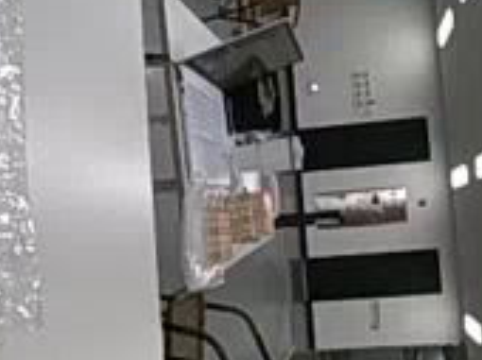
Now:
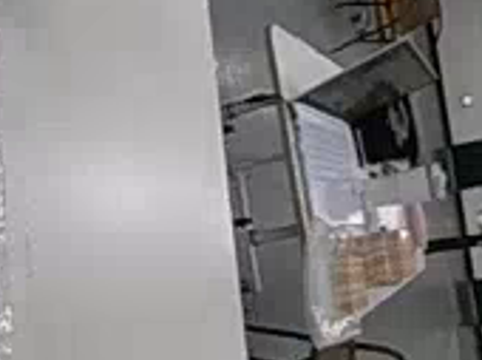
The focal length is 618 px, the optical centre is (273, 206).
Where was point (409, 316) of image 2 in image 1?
[250, 288]
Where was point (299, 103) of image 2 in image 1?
[184, 66]
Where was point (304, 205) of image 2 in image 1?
[184, 161]
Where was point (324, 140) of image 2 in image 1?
[203, 104]
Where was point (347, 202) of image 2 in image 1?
[218, 163]
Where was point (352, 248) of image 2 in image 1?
[221, 205]
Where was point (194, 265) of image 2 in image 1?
[123, 188]
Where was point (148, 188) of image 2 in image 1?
[94, 117]
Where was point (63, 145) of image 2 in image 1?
[38, 68]
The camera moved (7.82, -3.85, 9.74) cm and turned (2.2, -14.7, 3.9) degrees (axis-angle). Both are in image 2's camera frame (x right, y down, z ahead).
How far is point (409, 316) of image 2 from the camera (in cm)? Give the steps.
Match in image 1: (250, 288)
Lens distortion: small
Corrected for the turn = (250, 288) rotated by (-2.2, 14.7, -3.9) degrees = (418, 311)
Parallax in x = 418 − 409 = 9 px, too small to triangulate
Estimated depth ≈ 638.0 cm
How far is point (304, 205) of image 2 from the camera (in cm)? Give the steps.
Match in image 1: (184, 161)
Lens distortion: small
Corrected for the turn = (184, 161) rotated by (-2.2, 14.7, -3.9) degrees = (341, 186)
Parallax in x = 341 − 304 = 37 px
Pixels from centre = 341 − 273 = 68 px
Depth = (focal length × move right − pixels from centre × move ahead) / parallax = (618 × 7.82 − 68 × 9.74) / 37 = (4832.76 − 662.32) / 37 = 4170.44 / 37 = 112.7 cm
